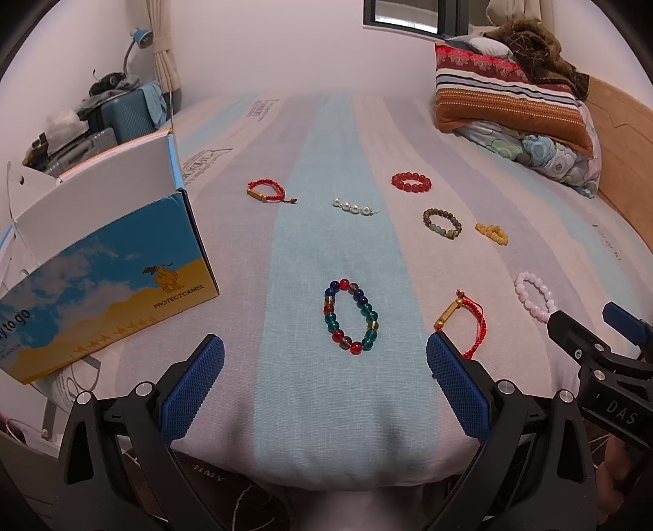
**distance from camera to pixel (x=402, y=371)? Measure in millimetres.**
185 millimetres

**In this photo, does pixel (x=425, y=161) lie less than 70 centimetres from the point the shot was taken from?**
yes

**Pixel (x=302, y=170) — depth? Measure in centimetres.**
43.0 centimetres

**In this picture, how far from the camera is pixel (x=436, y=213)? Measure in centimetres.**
33.6 centimetres

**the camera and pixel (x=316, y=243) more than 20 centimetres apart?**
yes

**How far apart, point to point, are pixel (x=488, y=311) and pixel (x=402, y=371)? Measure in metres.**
0.122 metres

